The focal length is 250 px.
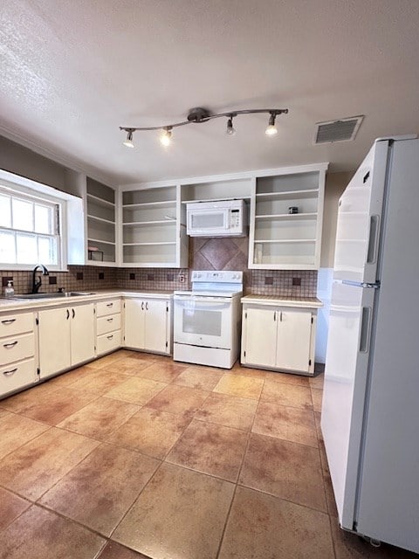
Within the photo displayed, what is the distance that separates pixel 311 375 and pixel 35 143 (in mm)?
3715

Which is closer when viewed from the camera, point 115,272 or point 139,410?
point 139,410

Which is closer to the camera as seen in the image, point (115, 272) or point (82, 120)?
point (82, 120)

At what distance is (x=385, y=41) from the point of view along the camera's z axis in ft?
4.08

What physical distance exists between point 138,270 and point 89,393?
6.81 ft

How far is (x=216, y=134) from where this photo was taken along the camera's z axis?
2186 millimetres

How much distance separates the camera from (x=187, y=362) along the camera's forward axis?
3.09m

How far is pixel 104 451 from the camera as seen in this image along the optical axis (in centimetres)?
160

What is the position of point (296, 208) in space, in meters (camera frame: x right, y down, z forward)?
(1.07, -0.88, 3.06)

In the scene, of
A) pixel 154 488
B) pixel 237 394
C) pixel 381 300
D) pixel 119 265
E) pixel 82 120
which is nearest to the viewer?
pixel 381 300

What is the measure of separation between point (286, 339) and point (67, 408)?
2207 mm

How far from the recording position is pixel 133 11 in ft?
3.77

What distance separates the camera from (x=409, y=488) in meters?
0.99

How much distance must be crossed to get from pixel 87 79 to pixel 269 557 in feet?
8.76

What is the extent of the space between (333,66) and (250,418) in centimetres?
243

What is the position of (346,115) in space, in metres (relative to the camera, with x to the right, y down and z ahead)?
(1.03, -1.23, 1.86)

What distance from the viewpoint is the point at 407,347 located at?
96 centimetres

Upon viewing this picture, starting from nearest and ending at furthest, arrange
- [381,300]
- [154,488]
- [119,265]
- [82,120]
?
[381,300]
[154,488]
[82,120]
[119,265]

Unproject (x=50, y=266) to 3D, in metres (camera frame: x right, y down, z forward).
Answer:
(-2.00, -0.16, 3.12)

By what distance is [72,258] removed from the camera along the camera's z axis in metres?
3.24

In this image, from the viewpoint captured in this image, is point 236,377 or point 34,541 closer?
point 34,541

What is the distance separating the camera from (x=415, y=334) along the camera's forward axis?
3.13ft

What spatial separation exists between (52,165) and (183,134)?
1753 millimetres
